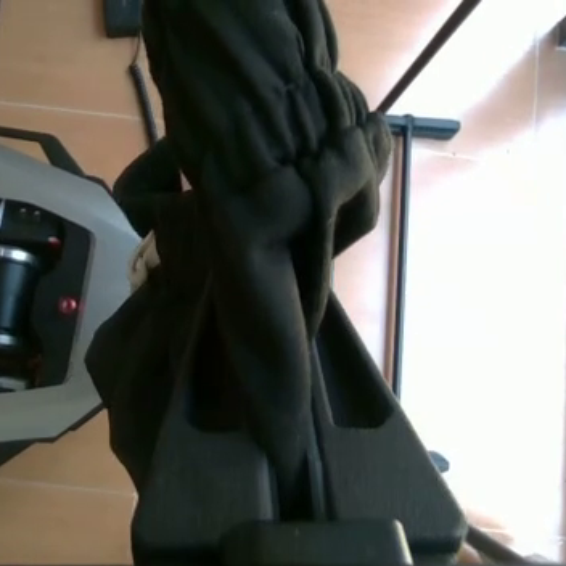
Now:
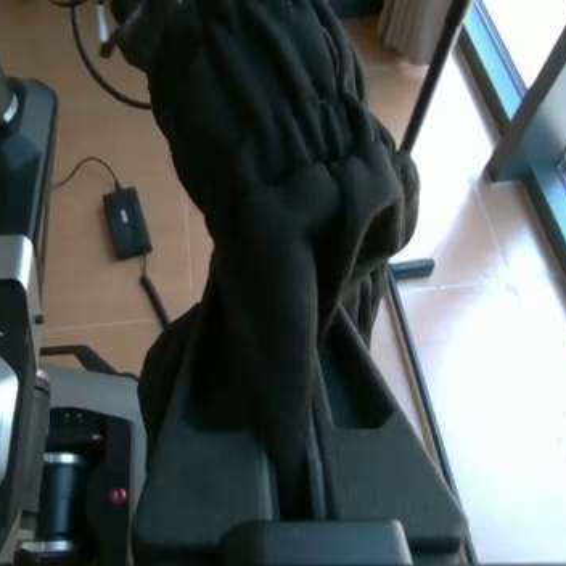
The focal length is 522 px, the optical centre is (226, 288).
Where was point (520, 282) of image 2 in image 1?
[540, 166]
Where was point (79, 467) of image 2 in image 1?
[31, 266]
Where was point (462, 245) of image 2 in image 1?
[496, 112]
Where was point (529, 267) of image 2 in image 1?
[557, 152]
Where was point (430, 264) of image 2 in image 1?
[455, 127]
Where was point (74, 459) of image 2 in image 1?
[27, 257]
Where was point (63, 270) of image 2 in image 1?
[40, 35]
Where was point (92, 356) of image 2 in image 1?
[59, 150]
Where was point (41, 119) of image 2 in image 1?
out of view
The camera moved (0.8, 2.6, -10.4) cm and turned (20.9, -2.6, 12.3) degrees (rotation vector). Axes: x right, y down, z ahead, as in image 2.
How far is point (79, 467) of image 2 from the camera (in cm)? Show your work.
In image 1: (31, 266)
Lens distortion: small
Corrected for the turn = (31, 266) rotated by (-20.9, 2.6, -12.3) degrees = (66, 503)
Parallax in y = 503 − 467 = 36 px
Pixels from centre = 503 − 288 = 215 px
Depth = (focal length × move down − pixels from centre × move ahead) ÷ parallax = (522 × 2.6 − 215 × (-10.4)) ÷ 36 = (1357.2 − (-2236)) ÷ 36 = 3593.2 ÷ 36 = 99.8 cm
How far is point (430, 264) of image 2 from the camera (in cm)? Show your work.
In image 1: (455, 127)
Lens distortion: small
Corrected for the turn = (455, 127) rotated by (-20.9, 2.6, -12.3) degrees = (451, 274)
Parallax in x = 451 − 430 = 21 px
Pixels from centre = 451 − 226 = 225 px
Depth = (focal length × move right − pixels from centre × move ahead) ÷ parallax = (522 × 0.8 − 225 × (-10.4)) ÷ 21 = (417.6 − (-2340)) ÷ 21 = 2757.6 ÷ 21 = 131.3 cm
